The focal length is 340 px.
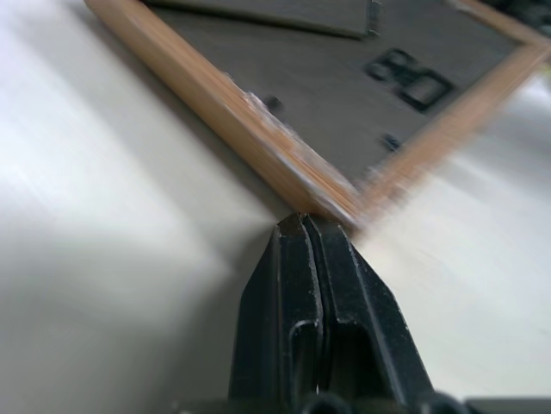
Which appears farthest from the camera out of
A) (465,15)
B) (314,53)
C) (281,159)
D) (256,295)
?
(465,15)

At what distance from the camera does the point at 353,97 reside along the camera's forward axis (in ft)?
0.393

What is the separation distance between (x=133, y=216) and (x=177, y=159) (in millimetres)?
24

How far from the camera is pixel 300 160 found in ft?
0.301

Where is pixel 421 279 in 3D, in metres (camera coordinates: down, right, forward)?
(0.022, 0.046, 0.107)

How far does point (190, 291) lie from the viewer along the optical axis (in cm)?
9.0

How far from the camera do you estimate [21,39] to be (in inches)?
4.95

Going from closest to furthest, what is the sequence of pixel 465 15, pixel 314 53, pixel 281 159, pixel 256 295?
1. pixel 256 295
2. pixel 281 159
3. pixel 314 53
4. pixel 465 15

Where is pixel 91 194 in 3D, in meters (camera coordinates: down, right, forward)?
(-0.004, -0.053, 0.098)

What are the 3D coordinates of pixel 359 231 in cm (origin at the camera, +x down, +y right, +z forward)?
(0.6, 2.2, 8.9)

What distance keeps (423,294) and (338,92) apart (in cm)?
7.3

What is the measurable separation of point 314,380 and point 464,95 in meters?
0.121

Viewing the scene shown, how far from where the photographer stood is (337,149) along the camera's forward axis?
0.104m

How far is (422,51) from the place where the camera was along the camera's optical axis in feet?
0.474

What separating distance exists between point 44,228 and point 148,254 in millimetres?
28

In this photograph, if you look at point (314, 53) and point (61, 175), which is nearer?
point (61, 175)

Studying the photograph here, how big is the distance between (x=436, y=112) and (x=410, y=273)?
60mm

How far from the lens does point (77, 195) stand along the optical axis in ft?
0.318

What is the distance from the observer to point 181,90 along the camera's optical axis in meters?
0.113

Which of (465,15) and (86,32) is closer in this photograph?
(86,32)

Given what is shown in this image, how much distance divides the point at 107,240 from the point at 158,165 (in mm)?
29

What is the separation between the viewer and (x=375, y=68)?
0.434 feet

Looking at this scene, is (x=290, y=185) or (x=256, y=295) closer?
(x=256, y=295)
